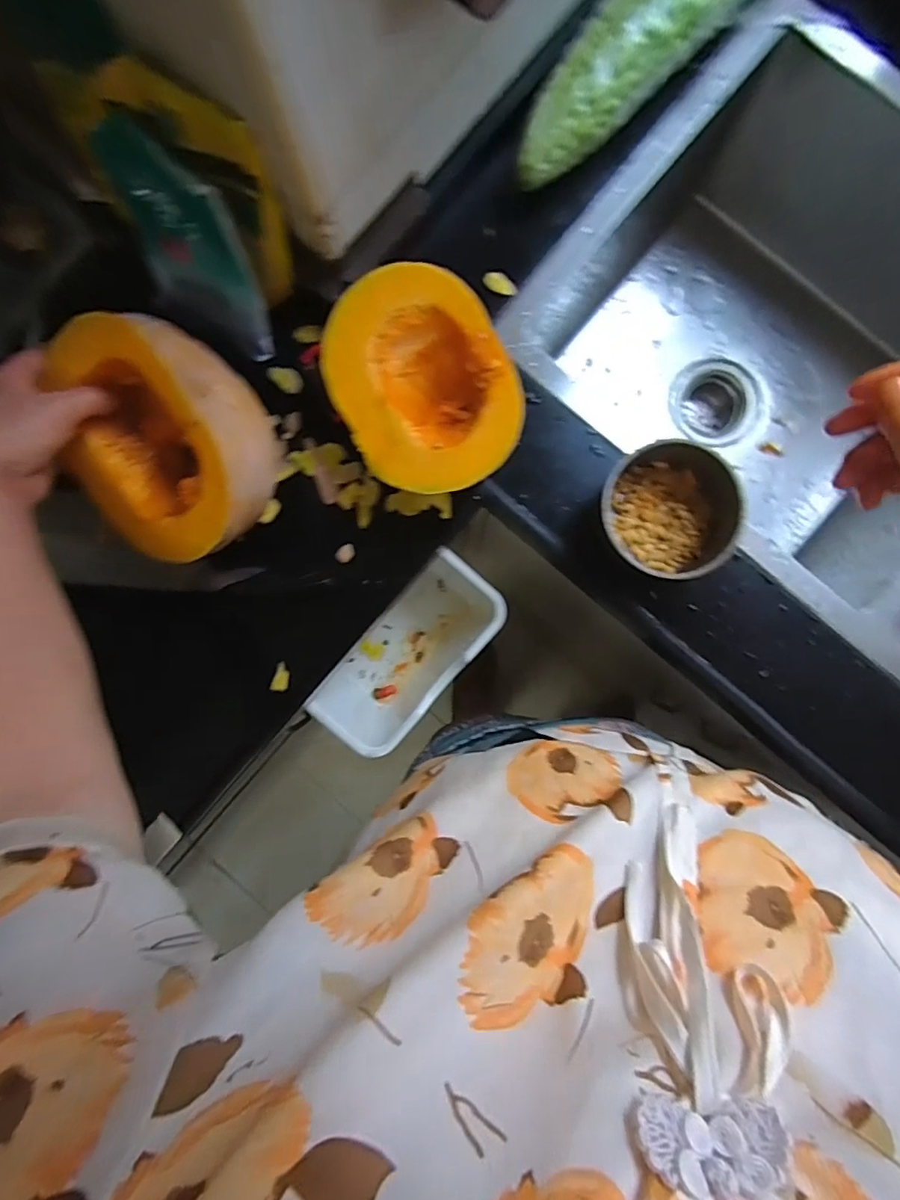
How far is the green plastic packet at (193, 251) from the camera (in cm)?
43.5
